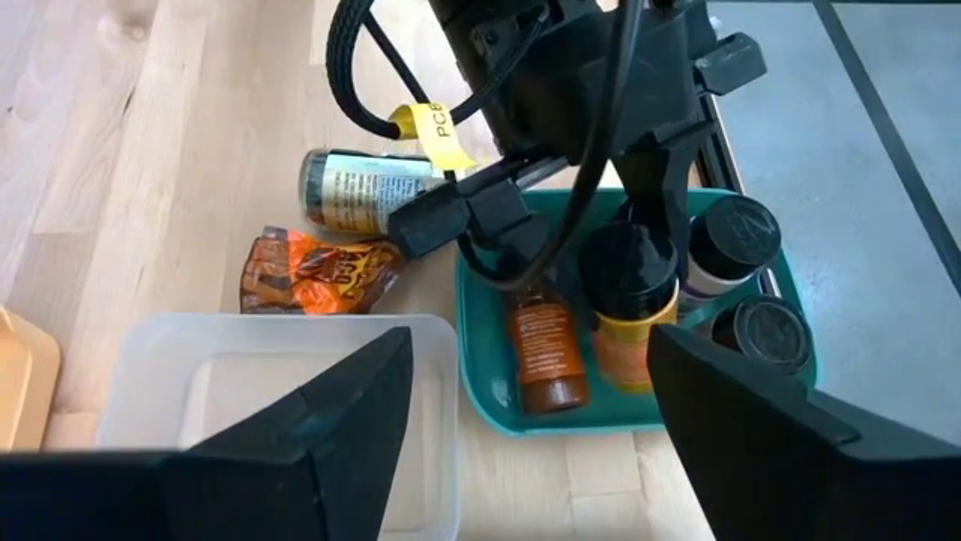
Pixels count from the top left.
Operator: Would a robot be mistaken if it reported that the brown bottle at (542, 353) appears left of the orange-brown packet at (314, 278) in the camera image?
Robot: yes
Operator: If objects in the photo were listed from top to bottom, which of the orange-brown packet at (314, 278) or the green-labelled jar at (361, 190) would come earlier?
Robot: the green-labelled jar
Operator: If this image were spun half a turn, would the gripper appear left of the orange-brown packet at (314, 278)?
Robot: yes
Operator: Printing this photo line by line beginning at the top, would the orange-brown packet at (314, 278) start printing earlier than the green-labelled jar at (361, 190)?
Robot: no
